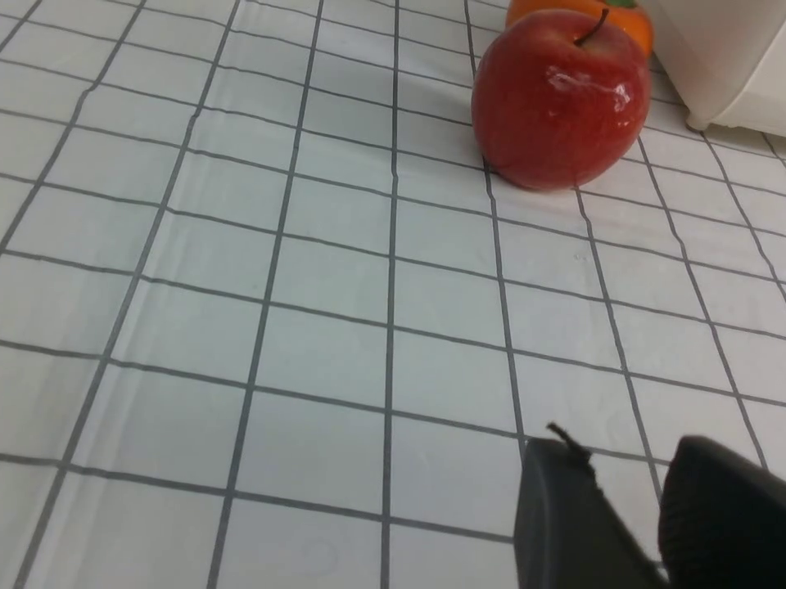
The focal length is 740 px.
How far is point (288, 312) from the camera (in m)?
0.27
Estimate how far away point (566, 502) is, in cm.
9.5
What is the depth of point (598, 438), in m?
0.26
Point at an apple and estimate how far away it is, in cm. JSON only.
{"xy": [559, 98], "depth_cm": 32.0}
